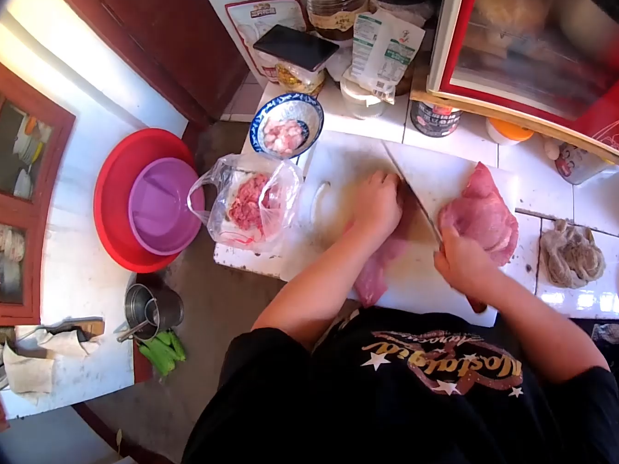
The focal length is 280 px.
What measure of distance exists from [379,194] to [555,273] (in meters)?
0.378

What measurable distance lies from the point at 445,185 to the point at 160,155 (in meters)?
1.558

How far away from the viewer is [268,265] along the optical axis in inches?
21.12

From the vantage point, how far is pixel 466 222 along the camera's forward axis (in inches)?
16.46

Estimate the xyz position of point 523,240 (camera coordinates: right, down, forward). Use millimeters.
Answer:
(404, 18, 429)

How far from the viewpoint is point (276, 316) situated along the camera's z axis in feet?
1.161

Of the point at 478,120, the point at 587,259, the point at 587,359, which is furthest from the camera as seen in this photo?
the point at 478,120

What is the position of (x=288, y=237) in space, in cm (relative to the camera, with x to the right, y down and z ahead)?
(-4.0, 0.9, 52.5)

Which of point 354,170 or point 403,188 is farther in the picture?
point 354,170

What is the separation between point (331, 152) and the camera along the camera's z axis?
1.724 feet

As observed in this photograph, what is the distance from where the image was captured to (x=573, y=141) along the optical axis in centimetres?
29.5

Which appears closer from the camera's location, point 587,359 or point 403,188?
point 587,359

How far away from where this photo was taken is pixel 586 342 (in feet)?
0.636

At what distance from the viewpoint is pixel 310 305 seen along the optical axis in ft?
1.219

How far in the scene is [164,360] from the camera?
148.6 centimetres

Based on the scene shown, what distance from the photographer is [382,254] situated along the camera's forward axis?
0.477 m

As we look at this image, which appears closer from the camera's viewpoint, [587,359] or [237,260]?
[587,359]

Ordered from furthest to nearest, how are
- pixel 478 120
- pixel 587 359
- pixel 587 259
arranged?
pixel 478 120 → pixel 587 259 → pixel 587 359

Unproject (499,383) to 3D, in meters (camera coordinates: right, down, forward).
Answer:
(0.169, 0.148, 0.193)

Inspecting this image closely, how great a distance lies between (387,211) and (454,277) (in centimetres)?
14.3

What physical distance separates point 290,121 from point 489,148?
0.408 metres

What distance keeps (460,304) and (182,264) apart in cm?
165.3

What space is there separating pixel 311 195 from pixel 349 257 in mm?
163
